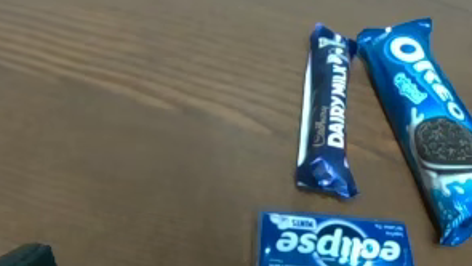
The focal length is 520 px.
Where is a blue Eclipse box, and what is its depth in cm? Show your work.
Position in the image: (338, 258)
Opposite edges: (258, 252), (411, 263)
Size in the image = √((411 − 258)² + (263 − 252)²) = 153 px
Physical size ≈ 7.5 cm
Depth = focal length × physical size / size in the image = 520 × 7.5 / 153 = 25.5 cm
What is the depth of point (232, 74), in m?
0.365
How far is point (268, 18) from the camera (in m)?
0.426
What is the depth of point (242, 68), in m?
0.372
